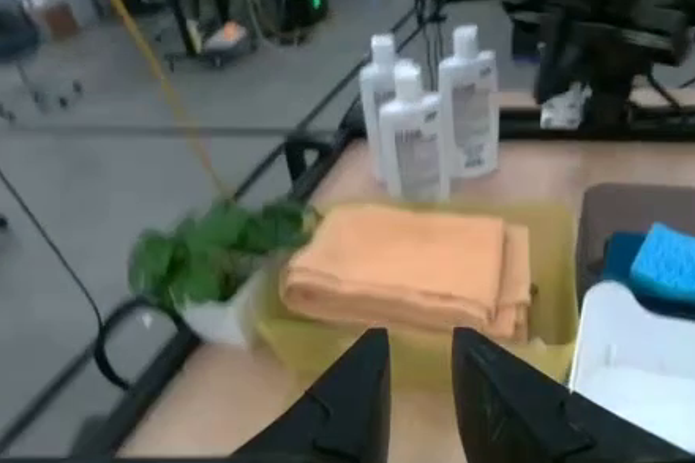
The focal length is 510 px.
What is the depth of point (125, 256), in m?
2.20
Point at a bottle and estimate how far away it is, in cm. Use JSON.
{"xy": [469, 108], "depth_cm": 59.5}
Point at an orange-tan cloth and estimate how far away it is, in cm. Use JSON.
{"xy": [397, 267], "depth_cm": 40.7}
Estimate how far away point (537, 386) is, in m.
0.08
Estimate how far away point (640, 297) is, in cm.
37.4
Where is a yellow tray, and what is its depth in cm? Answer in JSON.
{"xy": [308, 343], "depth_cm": 40.9}
